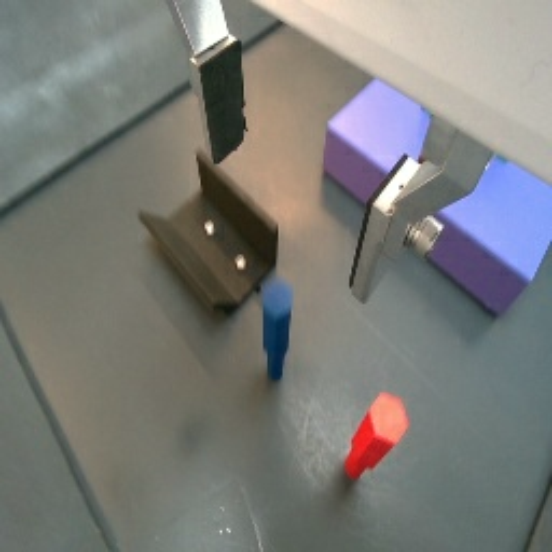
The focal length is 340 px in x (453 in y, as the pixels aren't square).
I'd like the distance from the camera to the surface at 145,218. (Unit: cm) around 34.3 centimeters
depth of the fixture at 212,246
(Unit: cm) around 36.8 centimeters
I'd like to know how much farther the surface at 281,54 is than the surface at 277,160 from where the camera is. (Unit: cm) around 10.6 centimeters
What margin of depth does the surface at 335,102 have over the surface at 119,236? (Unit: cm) around 10.6 centimeters
